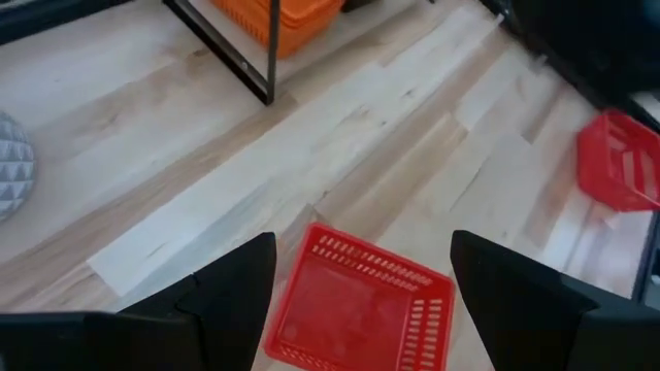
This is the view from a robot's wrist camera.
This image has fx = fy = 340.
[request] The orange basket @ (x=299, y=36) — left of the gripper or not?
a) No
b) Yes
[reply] b
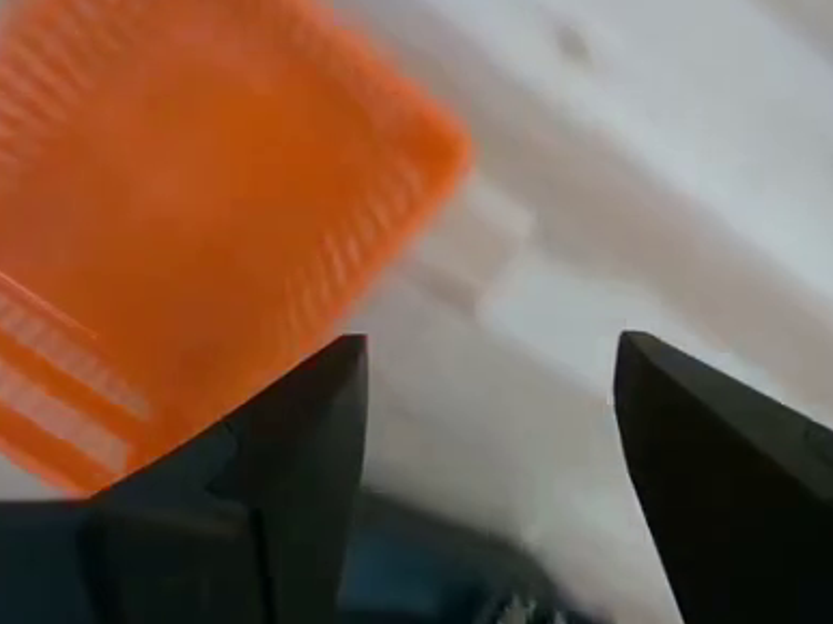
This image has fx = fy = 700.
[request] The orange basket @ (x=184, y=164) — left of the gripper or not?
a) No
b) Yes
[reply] b
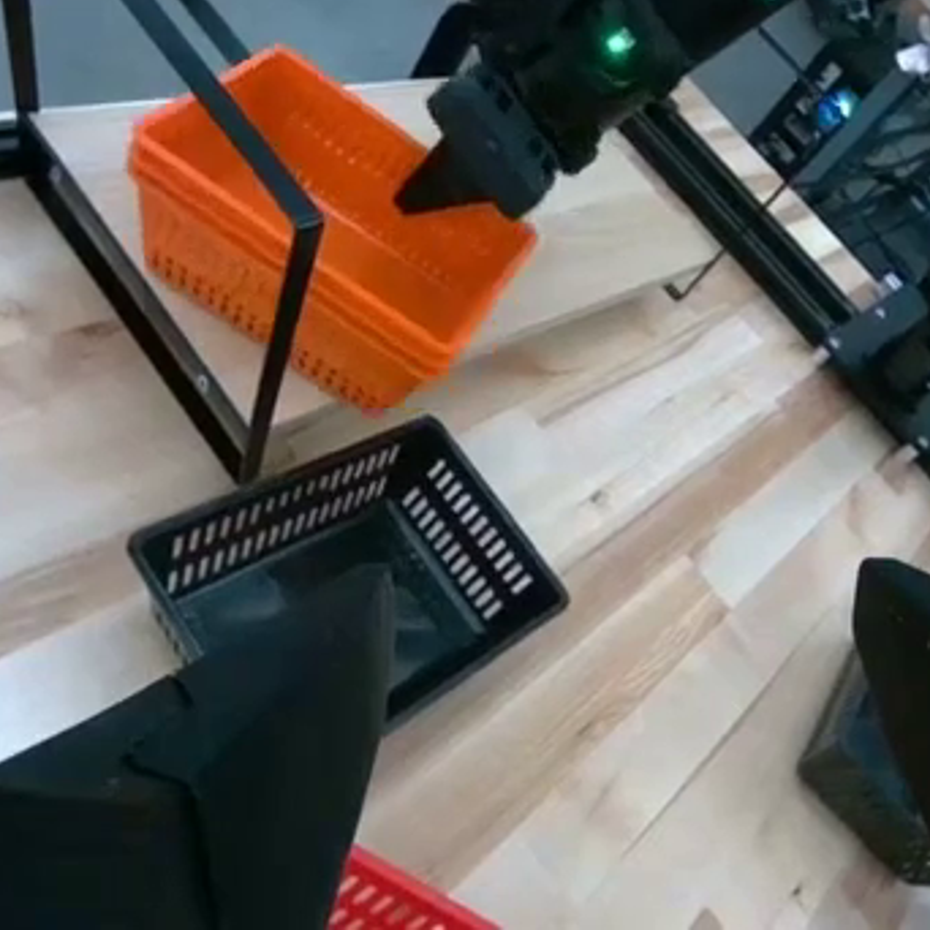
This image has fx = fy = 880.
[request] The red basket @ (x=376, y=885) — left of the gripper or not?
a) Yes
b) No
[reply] a
